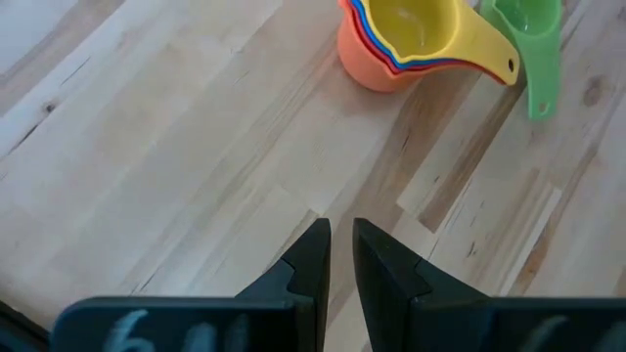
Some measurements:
Operator: Along the approach vector, what's the offset from the TCP to the yellow cup near 428,29?
(A) 306 mm
(B) 174 mm
Robot: (B) 174 mm
Operator: how far r the fingers from the green cup near 526,19
(A) 88 mm
(B) 46 mm
(C) 322 mm
(D) 168 mm
Robot: (C) 322 mm
Operator: Figure out whether the yellow cup near 428,29 lies left or right of the hand.
(A) right
(B) left
Robot: (A) right
